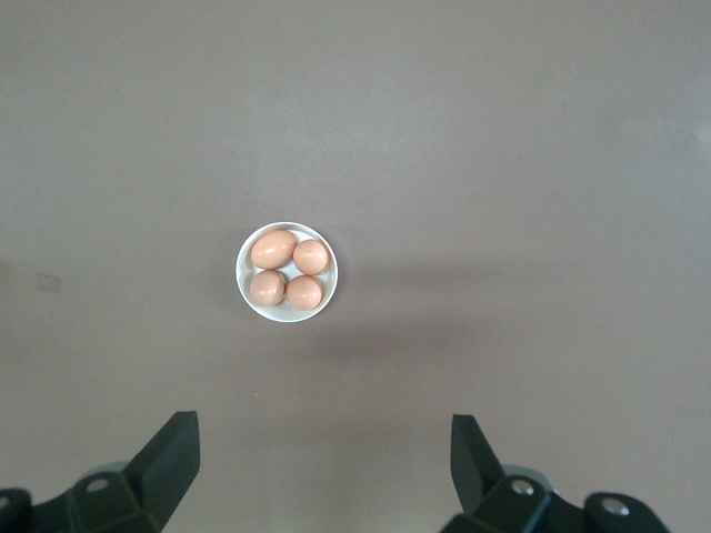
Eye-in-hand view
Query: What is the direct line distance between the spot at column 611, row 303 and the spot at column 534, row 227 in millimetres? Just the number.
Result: 146
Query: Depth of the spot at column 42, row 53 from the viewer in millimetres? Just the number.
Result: 506
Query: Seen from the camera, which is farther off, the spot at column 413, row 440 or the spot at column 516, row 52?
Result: spot at column 413, row 440
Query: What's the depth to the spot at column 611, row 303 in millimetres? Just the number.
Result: 555
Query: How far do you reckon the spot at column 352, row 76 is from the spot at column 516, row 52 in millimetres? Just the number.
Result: 196
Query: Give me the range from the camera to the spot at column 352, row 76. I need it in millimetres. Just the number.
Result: 510
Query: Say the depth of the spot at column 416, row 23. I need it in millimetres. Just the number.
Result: 501
